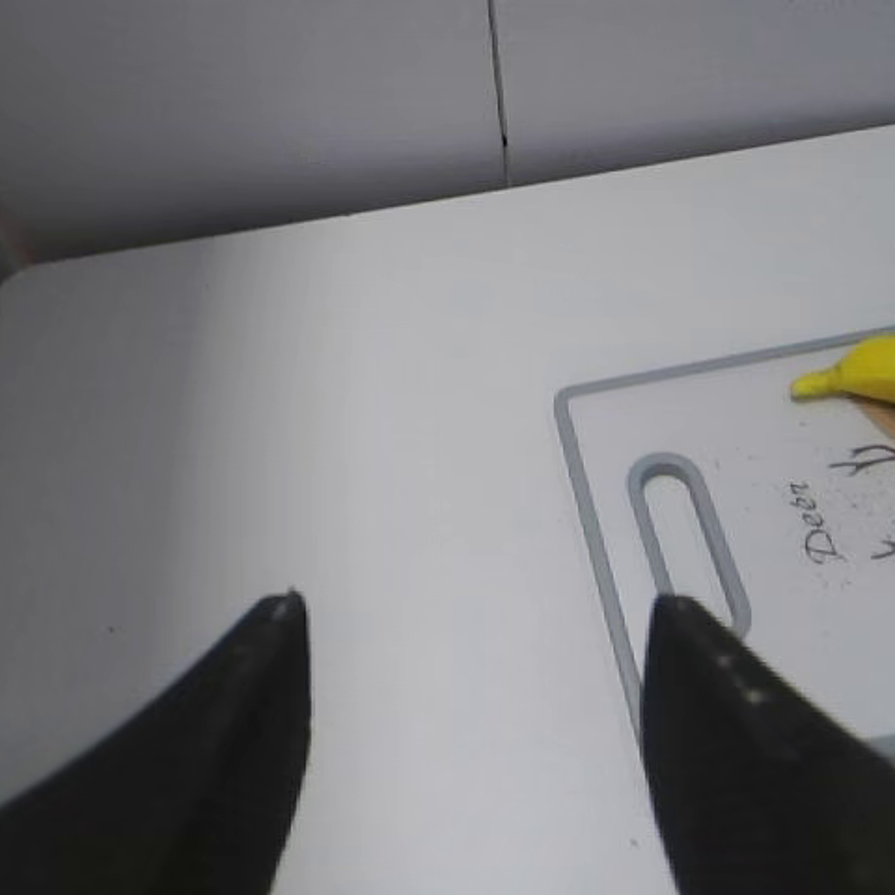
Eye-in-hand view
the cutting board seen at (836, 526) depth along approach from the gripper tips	31 cm.
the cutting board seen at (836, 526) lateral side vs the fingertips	Right.
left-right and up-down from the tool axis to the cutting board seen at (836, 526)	19 cm right, 14 cm down.
